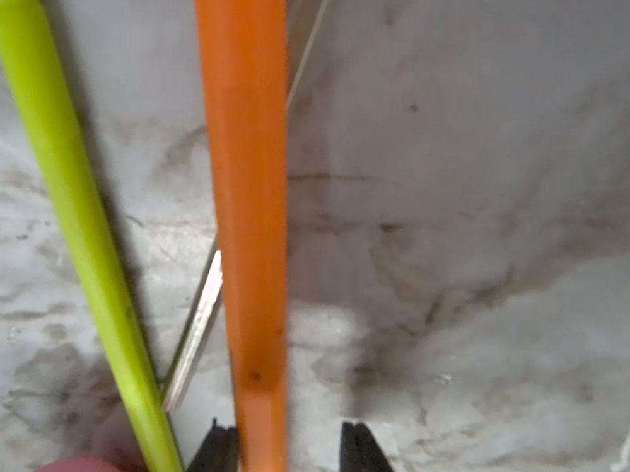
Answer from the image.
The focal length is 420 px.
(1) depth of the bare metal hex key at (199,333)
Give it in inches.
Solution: 3.7 in
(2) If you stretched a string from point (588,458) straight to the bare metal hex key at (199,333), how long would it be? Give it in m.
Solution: 0.093 m
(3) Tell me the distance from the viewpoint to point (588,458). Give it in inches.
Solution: 4.1 in
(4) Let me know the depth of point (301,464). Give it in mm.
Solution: 116 mm
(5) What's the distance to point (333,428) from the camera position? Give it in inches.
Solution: 4.2 in
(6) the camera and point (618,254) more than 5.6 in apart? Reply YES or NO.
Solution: NO
